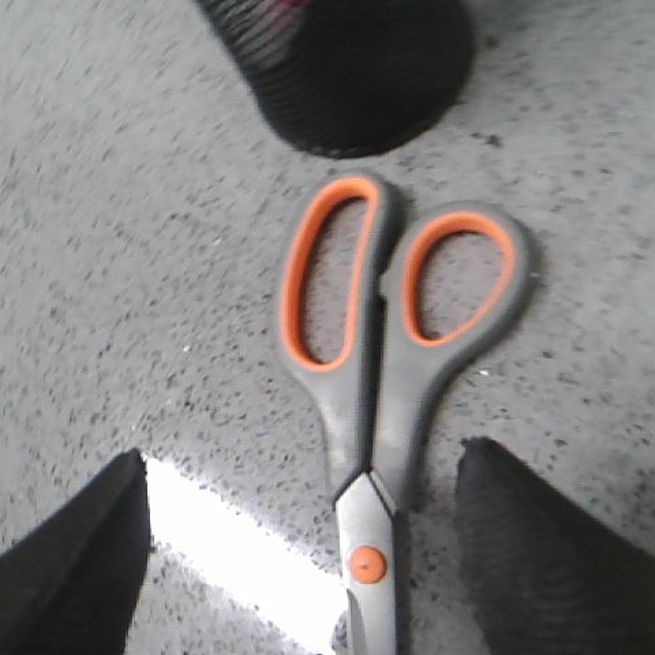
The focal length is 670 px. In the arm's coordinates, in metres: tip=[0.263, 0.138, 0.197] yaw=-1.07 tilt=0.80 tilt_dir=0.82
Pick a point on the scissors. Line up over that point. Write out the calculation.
Scissors: at (377, 392)
Where the gripper would land: (395, 526)
Offset right in the image ≈ -0.003 m
Offset up in the image ≈ 0.037 m
Image right, in the arm's axes = (cos(yaw), sin(yaw)) = (cos(-1.07), sin(-1.07)) = (0.480, -0.877)
Image up, in the arm's axes = (-sin(yaw), cos(yaw)) = (0.877, 0.480)
Move = offset right × image right + offset up × image up = -0.003 × (0.480, -0.877) + 0.037 × (0.877, 0.480) = (0.031, 0.020) m
Target = tip + move = (0.263, 0.138) + (0.031, 0.020) = (0.294, 0.158) m
Length of the move = √(0.031² + 0.020²) = 0.037 m
Lined up before moving (within 0.02 m)? 0.037 ≥ 0.02, so no
